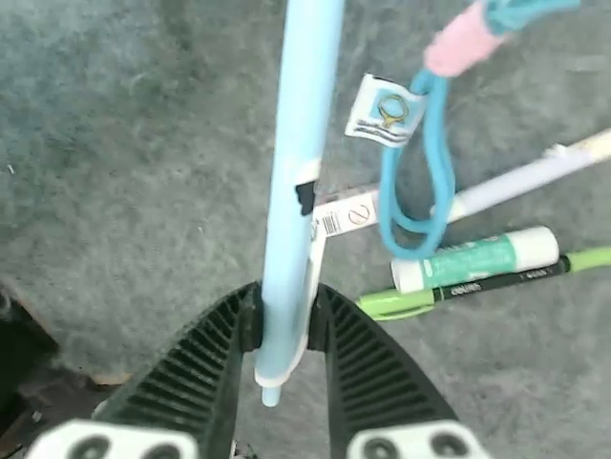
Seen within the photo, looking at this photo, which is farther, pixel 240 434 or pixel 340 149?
pixel 240 434

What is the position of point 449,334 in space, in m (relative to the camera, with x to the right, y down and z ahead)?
(0.078, 0.060, 0.247)

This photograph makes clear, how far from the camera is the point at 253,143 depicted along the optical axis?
0.209 meters

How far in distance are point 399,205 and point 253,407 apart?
0.487 feet

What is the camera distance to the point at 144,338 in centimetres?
24.2

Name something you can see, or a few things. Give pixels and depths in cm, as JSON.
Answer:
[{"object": "light blue pen", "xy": [305, 142], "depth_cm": 10.3}, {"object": "small tag", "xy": [387, 111], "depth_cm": 20.2}, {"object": "green marker", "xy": [496, 281], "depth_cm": 22.8}, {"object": "barcoded stick", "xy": [345, 215], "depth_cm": 20.7}, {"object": "glue stick", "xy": [476, 257], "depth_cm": 21.8}]

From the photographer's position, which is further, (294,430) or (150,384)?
(294,430)

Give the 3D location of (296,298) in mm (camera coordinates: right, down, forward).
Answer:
(-5, 19, 121)

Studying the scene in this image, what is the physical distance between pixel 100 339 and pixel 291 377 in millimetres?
109

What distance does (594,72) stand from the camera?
205 mm

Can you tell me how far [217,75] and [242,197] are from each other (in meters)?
0.059

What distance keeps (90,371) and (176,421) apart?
200mm

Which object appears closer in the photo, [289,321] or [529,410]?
[289,321]

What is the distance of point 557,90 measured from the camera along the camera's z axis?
0.207 metres

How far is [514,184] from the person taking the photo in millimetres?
213

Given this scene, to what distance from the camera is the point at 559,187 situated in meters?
0.222

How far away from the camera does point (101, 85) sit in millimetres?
199

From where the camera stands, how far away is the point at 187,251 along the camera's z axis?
226 mm
